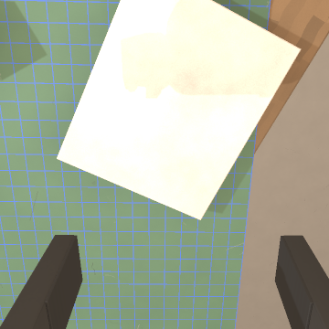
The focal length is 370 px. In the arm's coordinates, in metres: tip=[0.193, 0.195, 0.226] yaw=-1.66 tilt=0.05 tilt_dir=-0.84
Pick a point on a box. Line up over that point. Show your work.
Box: pixel (175, 99)
Spot straight below the gripper: (171, 121)
Offset right in the picture ≈ 0.003 m
Offset up in the picture ≈ 0.017 m
Picture right, in the arm's axes = (cos(yaw), sin(yaw)) = (cos(-1.66), sin(-1.66)) = (-0.089, -0.996)
Picture up, in the arm's axes = (-sin(yaw), cos(yaw)) = (0.996, -0.089)
Move = offset right · picture right + offset up · picture up = 0.003 · (-0.089, -0.996) + 0.017 · (0.996, -0.089) = (0.017, -0.005) m
New position = tip + move = (0.193, 0.195) + (0.017, -0.005) = (0.210, 0.190) m
Length of the move = √(0.017² + (-0.005)²) = 0.018 m
Lined up before the move (within 0.02 m)? 0.018 < 0.02, so yes
